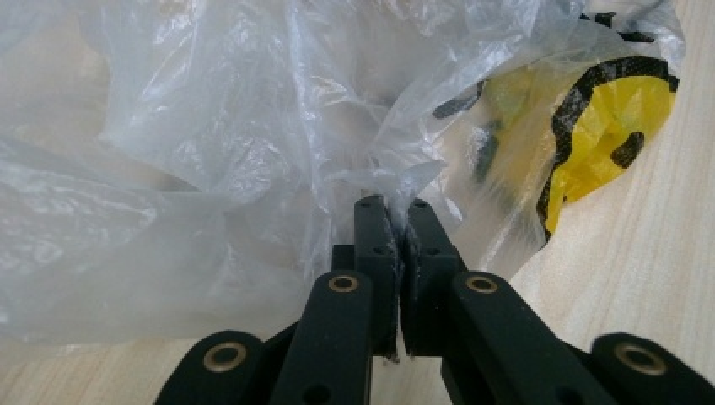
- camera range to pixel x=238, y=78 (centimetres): 14.1
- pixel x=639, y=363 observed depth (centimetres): 5.7
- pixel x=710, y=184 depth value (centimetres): 12.4
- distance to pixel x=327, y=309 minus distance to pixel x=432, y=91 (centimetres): -6.3
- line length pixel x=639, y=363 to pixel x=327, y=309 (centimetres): 5.1
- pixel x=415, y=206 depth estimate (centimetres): 10.1
